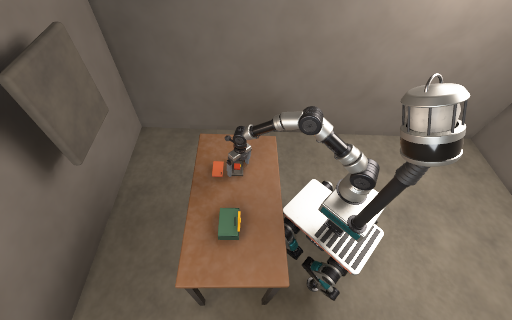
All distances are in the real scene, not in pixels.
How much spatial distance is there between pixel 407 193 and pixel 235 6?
224.1 centimetres

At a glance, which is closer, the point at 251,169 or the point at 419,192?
the point at 251,169

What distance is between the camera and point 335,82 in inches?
88.08

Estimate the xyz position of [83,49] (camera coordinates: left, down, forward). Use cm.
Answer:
(115.6, -74.0, 163.5)

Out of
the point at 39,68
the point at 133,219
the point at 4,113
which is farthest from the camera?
the point at 133,219

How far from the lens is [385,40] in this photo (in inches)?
76.06

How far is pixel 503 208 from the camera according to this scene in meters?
2.35

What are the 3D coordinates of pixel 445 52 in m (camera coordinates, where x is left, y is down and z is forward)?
(-1.571, -0.891, 2.023)

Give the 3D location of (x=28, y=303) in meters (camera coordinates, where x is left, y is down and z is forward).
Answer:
(1.171, 0.739, 1.256)

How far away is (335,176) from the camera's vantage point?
2.43m

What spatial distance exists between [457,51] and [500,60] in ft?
1.44

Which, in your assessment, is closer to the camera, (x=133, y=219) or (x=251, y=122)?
(x=133, y=219)

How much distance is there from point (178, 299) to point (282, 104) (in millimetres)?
1874

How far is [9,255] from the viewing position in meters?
1.14

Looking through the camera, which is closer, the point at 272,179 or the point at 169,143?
the point at 272,179

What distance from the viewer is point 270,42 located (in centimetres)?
192.7

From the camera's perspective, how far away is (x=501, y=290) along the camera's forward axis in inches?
74.69

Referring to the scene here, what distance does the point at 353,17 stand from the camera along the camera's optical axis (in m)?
1.79

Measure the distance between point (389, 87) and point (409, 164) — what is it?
186.0 centimetres

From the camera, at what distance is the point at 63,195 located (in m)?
1.49

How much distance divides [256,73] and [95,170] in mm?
1498

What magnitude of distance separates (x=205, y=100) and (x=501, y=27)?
8.079 feet

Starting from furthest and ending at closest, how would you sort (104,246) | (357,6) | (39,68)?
(104,246)
(357,6)
(39,68)
